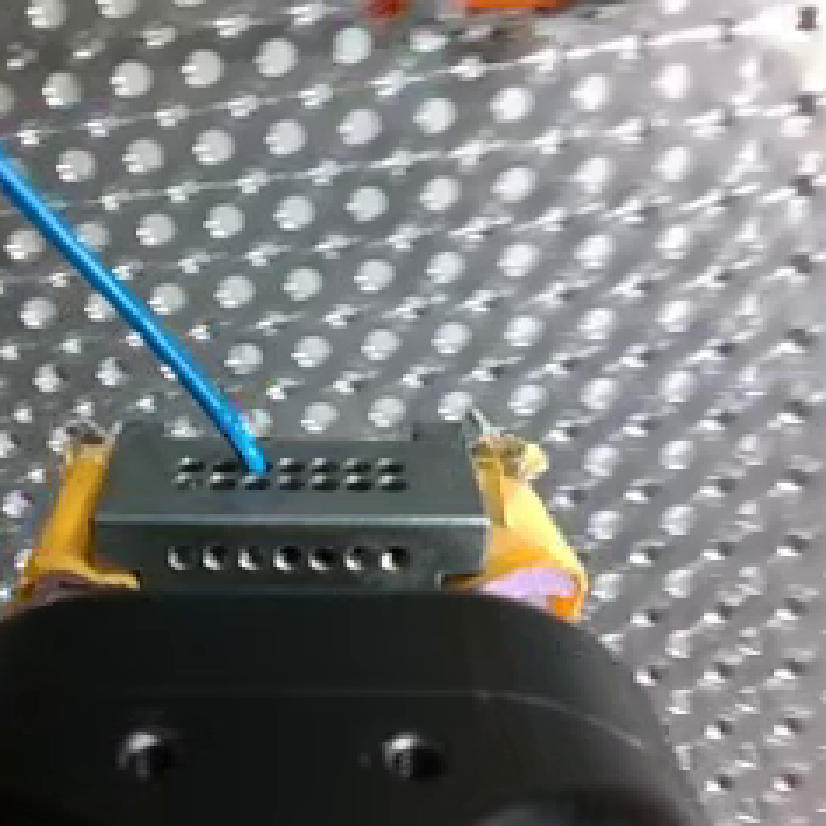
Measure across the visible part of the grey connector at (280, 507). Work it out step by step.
True span ≈ 4.1 cm
Endpoints: (95, 509), (480, 505)
Apparent span = √((480 - 95)² + (509 - 505)²) = 385 px
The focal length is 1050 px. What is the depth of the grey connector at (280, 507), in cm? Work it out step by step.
Distance from the camera = focal length × true span / apparent span = 1050 × 4.1 / 385 = 11.2 cm
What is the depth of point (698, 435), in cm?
32.1
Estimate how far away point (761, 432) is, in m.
0.318
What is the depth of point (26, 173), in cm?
30.6
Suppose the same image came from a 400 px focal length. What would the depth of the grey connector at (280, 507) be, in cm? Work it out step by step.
Distance from the camera = focal length × true span / apparent span = 400 × 4.1 / 385 = 4.3 cm
